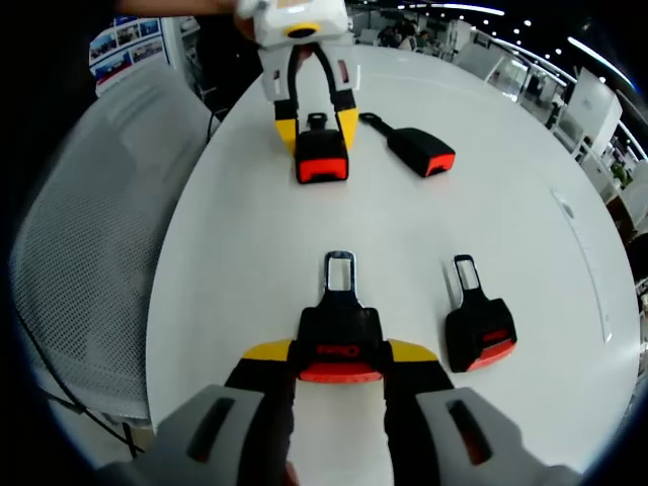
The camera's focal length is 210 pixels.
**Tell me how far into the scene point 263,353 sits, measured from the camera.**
Approx. 0.087 meters

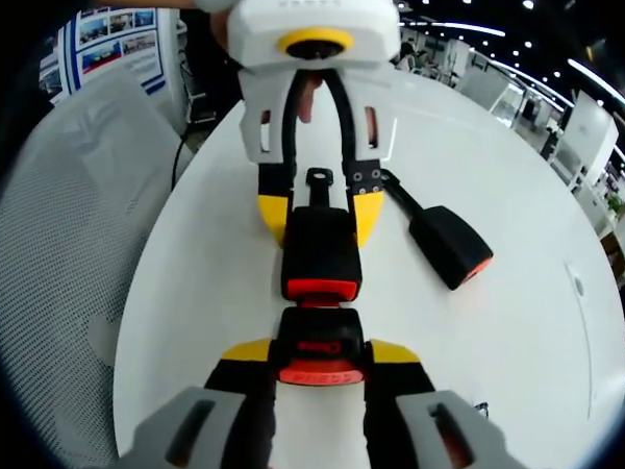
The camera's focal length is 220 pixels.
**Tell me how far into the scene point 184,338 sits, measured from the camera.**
Approx. 0.122 meters

